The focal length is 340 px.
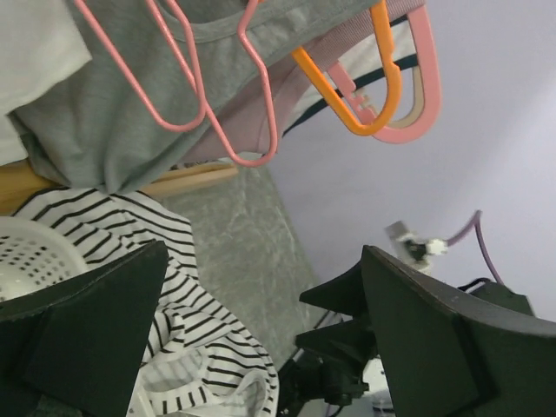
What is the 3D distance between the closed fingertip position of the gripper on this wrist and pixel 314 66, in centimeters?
21.7

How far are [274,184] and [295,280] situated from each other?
0.870ft

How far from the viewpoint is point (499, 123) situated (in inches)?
27.83

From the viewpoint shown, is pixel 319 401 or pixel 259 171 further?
pixel 259 171

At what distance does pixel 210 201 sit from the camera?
69.6cm

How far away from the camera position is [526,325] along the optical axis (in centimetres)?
6.3

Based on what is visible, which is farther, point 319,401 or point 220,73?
point 319,401

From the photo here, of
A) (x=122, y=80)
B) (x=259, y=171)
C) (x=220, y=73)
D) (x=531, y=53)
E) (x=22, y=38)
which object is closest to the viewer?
(x=22, y=38)

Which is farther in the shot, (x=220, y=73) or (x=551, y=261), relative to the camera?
(x=551, y=261)

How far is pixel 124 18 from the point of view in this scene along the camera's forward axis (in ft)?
0.968

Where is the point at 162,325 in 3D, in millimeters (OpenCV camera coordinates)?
(-154, 154, 455)

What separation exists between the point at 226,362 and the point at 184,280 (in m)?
0.152

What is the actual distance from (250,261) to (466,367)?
675mm

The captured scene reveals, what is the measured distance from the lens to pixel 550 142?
675 mm

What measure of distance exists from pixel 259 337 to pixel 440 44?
72.3 cm

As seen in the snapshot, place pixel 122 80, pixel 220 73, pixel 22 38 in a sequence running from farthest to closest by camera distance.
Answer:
pixel 122 80 → pixel 220 73 → pixel 22 38

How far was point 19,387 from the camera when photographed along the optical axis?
0.220 feet

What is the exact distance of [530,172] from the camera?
2.290 ft

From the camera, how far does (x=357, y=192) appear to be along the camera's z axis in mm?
867

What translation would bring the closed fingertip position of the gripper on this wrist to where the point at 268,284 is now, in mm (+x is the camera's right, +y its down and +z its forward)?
(-13, 144, 598)

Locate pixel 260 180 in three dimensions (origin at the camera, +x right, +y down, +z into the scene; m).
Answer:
(-0.043, -0.079, 0.883)

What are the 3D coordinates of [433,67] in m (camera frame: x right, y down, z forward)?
(0.145, -0.133, 0.313)

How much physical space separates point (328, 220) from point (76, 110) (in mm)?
675

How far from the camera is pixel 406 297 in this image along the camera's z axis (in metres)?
0.097

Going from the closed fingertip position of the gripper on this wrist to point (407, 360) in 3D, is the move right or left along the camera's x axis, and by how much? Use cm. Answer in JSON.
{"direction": "right", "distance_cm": 4.3}

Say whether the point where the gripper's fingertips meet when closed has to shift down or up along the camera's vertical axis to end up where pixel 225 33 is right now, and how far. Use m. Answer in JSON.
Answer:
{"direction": "up", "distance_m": 0.168}

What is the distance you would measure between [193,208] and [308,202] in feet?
1.232
